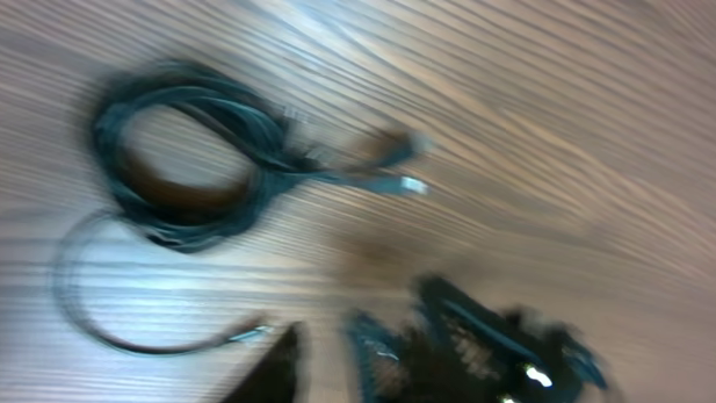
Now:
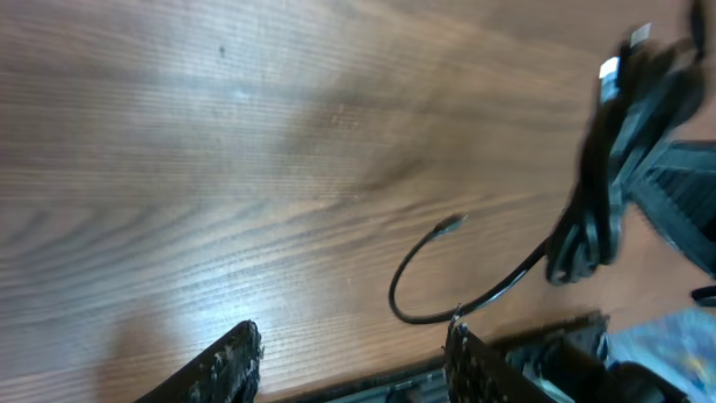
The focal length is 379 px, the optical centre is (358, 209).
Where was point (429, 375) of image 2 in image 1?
out of view
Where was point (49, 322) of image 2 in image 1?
out of view
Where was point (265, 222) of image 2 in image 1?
[53, 234]
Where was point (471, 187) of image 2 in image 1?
[379, 269]
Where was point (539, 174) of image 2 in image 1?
[481, 278]
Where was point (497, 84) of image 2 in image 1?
[444, 152]
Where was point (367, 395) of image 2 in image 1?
out of view
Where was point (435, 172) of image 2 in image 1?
[329, 237]
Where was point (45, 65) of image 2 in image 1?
out of view
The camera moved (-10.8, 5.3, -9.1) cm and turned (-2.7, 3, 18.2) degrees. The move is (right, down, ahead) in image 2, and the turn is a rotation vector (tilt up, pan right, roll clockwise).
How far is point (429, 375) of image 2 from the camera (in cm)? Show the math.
Match in image 1: out of view, so can't triangulate
Estimated depth ~ 44.6 cm
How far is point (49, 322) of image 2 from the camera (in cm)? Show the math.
Match in image 1: out of view, so can't triangulate
Estimated depth ~ 26.0 cm
